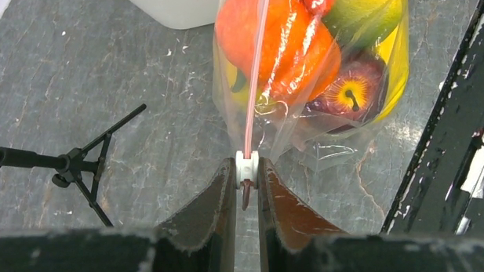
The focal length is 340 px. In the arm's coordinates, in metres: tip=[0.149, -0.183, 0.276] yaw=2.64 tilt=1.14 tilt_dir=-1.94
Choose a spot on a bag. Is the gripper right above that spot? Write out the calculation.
Bag: at (311, 23)
Going straight down, the gripper lands at: (310, 187)
Error right in the picture ≈ 0.029 m
Error up in the picture ≈ 0.075 m
Picture right, in the arm's axes = (cos(yaw), sin(yaw)) = (cos(2.64), sin(2.64)) = (-0.877, 0.481)
Picture up, in the arm's axes = (-sin(yaw), cos(yaw)) = (-0.481, -0.877)
Move = error right · picture right + error up · picture up = 0.029 · (-0.877, 0.481) + 0.075 · (-0.481, -0.877) = (-0.062, -0.052) m
Target = tip + move = (0.149, -0.183) + (-0.062, -0.052) = (0.087, -0.235) m
Length of the move = √((-0.062)² + (-0.052)²) = 0.081 m
Lined up (within 0.02 m)? 0.081 ≥ 0.02, so no
